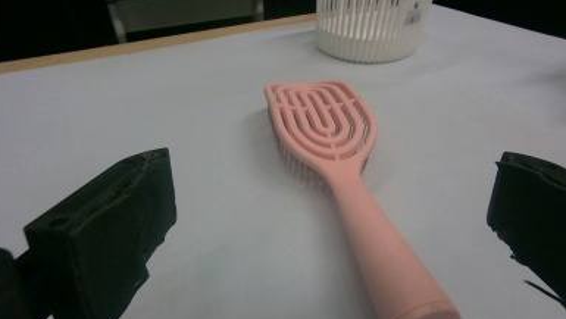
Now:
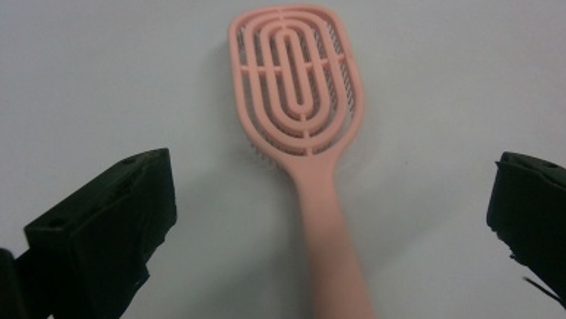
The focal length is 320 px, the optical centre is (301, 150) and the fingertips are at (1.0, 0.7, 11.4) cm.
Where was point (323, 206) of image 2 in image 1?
[356, 191]
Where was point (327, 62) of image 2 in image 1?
[342, 104]
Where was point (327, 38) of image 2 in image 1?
[340, 93]
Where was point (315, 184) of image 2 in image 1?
[346, 179]
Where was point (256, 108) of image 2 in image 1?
[292, 127]
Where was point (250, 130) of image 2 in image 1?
[289, 140]
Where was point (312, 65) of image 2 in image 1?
[331, 106]
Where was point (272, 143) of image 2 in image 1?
[307, 150]
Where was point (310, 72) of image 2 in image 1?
[331, 110]
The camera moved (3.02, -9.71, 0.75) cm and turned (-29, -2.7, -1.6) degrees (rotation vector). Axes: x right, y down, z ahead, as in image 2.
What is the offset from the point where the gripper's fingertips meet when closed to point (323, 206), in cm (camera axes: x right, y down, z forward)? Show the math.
In image 1: (356, 191)
Lens distortion: small
Corrected for the turn = (356, 191) rotated by (29, 2.7, 1.6) degrees = (377, 24)
Parallax in y = 24 - 206 = -182 px
Pixels from centre = 24 - 150 = -126 px
Depth = (focal length · move down - pixels from centre · move ahead) / parallax = (320 · (-9.71) - (-126) · 0.75) / (-182) = (-3107.2 - (-94.5)) / (-182) = -3012.7 / (-182) = 16.6 cm
Right of the camera = (x - centre x) · depth / focal length = (323 - 301) · 16.6 / 320 = 1.1 cm
Down from the camera = (y - centre y) · depth / focal length = (206 - 150) · 16.6 / 320 = 2.9 cm
Offset = (right, down, depth) - fingertips = (1.1, 2.9, 16.6) - (1.0, 0.7, 11.4) = (0.1, 2.2, 5.2) cm
Would closing now pinch that exact spot? no
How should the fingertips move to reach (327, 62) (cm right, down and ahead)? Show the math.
In image 1: (342, 104)
Lens distortion: small
Corrected for the turn = (342, 104) rotated by (29, 2.7, 1.6) degrees = (374, -92)
Parallax in y = -92 - 62 = -154 px
Pixels from centre = -92 - 150 = -242 px
Depth = (focal length · move down - pixels from centre · move ahead) / parallax = (320 · (-9.71) - (-242) · 0.75) / (-154) = (-3107.2 - (-181.5)) / (-154) = -2925.7 / (-154) = 19.0 cm
Right of the camera = (x - centre x) · depth / focal length = (327 - 301) · 19.0 / 320 = 1.5 cm
Down from the camera = (y - centre y) · depth / focal length = (62 - 150) · 19.0 / 320 = -5.2 cm
Offset = (right, down, depth) - fingertips = (1.5, -5.2, 19.0) - (1.0, 0.7, 11.4) = (0.5, -5.9, 7.6) cm
Would closing now pinch that exact spot? no
